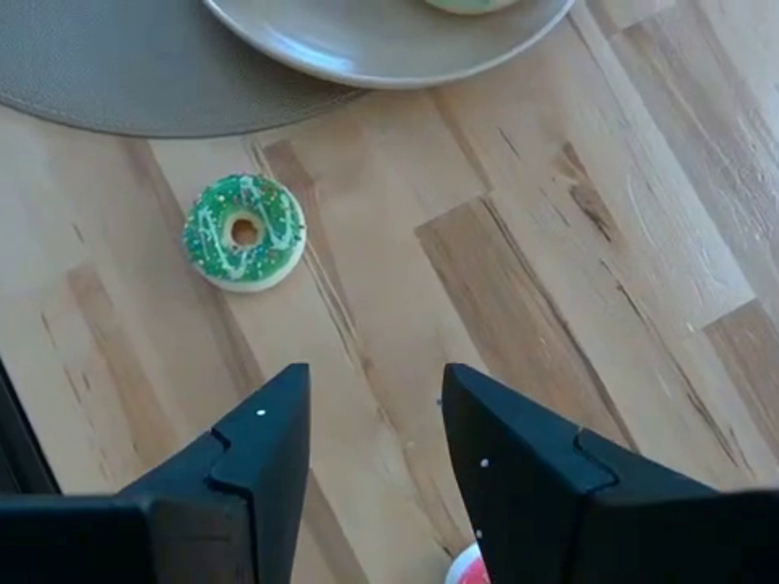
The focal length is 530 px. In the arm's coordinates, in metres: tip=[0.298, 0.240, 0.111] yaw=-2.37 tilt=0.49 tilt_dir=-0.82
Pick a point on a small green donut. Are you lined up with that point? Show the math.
Small green donut: at (242, 232)
Spot straight below the gripper: (356, 372)
Offset right in the image ≈ -0.048 m
Offset up in the image ≈ 0.058 m
Image right, in the arm's axes = (cos(yaw), sin(yaw)) = (cos(-2.37), sin(-2.37)) = (-0.717, -0.697)
Image up, in the arm's axes = (-sin(yaw), cos(yaw)) = (0.697, -0.717)
Move = offset right × image right + offset up × image up = -0.048 × (-0.717, -0.697) + 0.058 × (0.697, -0.717) = (0.075, -0.008) m
Goal = tip + move = (0.298, 0.240) + (0.075, -0.008) = (0.373, 0.232) m
Distance to move = √(0.075² + (-0.008)²) = 0.075 m
Lined up (within 0.02 m)? 0.075 ≥ 0.02, so no
